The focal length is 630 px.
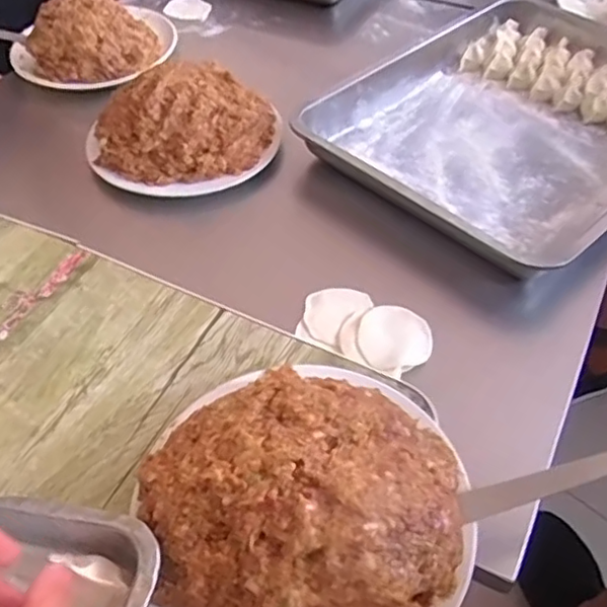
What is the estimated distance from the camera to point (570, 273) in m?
0.599

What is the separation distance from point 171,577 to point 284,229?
42.6 cm

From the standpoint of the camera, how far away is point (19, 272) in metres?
0.588

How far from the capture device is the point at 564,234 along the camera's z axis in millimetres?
651

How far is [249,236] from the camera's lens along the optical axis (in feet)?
2.318

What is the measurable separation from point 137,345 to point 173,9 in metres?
0.712

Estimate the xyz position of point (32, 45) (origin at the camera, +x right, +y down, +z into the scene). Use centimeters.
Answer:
(-35.7, -34.0, 85.3)

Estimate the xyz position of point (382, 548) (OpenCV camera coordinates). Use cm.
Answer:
(4.4, 13.7, 34.7)

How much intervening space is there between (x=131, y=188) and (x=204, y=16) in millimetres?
441

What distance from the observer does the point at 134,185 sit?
690mm

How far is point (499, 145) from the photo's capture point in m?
0.757

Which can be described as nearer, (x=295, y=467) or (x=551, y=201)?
(x=295, y=467)

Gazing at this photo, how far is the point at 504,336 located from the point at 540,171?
22.3 cm

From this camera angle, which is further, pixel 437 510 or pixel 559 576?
pixel 559 576

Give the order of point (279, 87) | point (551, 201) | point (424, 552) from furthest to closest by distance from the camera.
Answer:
1. point (279, 87)
2. point (551, 201)
3. point (424, 552)

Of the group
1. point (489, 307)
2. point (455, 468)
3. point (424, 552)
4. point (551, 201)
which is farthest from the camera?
point (551, 201)

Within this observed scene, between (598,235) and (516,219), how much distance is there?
0.096 metres

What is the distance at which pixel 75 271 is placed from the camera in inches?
23.12

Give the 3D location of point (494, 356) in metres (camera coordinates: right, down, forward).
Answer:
(0.188, 0.052, 0.623)

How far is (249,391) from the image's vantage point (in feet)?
1.406

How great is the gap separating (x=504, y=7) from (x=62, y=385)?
2.550ft

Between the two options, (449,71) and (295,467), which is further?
(449,71)

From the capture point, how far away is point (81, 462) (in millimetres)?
455
